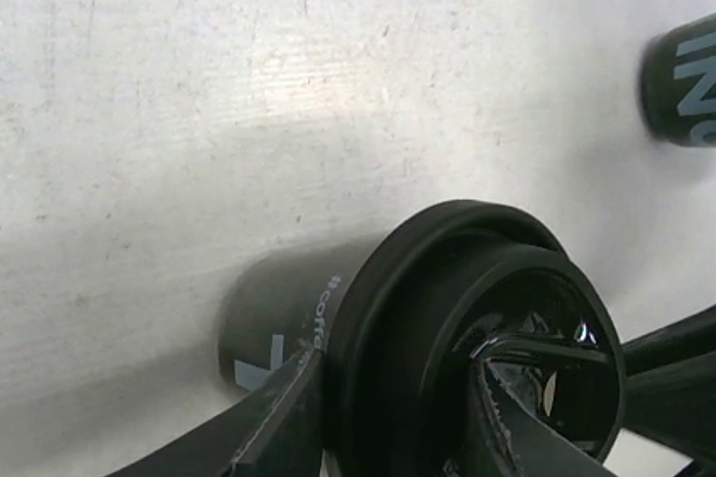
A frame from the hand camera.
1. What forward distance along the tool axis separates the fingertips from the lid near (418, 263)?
Approximately 1.7 cm
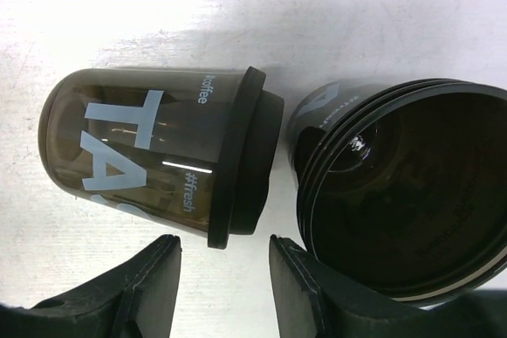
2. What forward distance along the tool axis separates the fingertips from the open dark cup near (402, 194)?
Approximately 2.7 cm
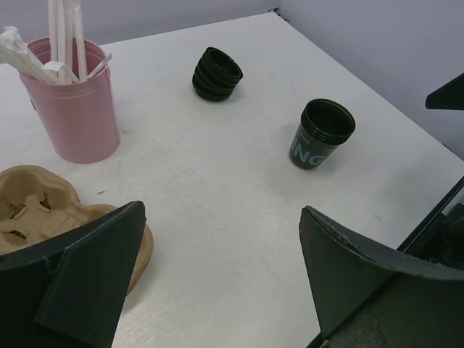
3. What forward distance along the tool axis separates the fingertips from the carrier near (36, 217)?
Approximately 10.5 cm
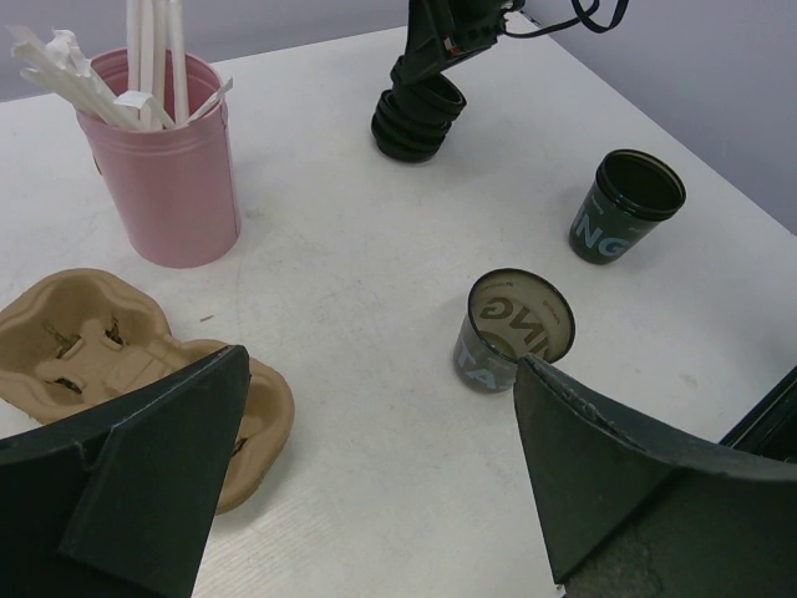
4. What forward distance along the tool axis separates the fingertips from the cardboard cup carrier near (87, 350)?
Approximately 12.3 cm
